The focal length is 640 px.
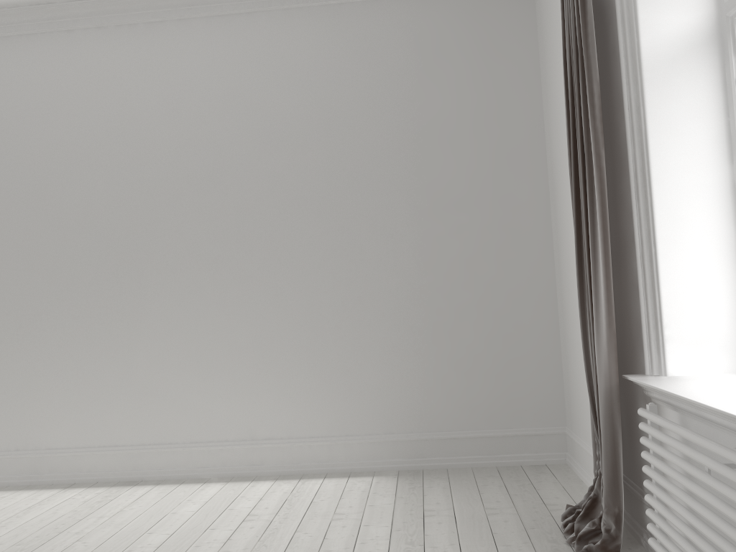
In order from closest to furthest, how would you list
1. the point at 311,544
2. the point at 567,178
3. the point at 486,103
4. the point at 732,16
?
the point at 732,16 → the point at 311,544 → the point at 567,178 → the point at 486,103

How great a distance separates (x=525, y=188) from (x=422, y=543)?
215 centimetres

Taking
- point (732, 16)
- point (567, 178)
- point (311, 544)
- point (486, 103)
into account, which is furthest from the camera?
point (486, 103)

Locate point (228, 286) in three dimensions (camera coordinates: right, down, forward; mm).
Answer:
(-865, 65, 3965)

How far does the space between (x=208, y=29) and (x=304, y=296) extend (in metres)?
1.81

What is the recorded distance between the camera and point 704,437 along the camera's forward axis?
5.47ft

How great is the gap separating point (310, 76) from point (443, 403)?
7.14ft

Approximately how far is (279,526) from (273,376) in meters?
1.13

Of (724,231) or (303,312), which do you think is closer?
(724,231)

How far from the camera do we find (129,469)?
3.96m

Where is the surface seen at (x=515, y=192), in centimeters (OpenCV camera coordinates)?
(89, -51, 385)

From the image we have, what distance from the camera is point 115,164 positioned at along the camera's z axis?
13.3 ft

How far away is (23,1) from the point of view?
4004mm

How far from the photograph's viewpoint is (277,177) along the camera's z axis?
156 inches

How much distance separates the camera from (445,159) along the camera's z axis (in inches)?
153

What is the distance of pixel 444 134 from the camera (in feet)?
12.8

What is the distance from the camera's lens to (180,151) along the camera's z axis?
4.03 metres

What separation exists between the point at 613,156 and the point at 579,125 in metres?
0.19

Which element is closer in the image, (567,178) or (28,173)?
(567,178)

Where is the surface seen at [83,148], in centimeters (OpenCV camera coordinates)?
(-182, -82, 408)

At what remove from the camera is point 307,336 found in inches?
154

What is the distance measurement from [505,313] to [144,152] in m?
2.47

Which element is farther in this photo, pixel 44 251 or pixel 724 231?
pixel 44 251
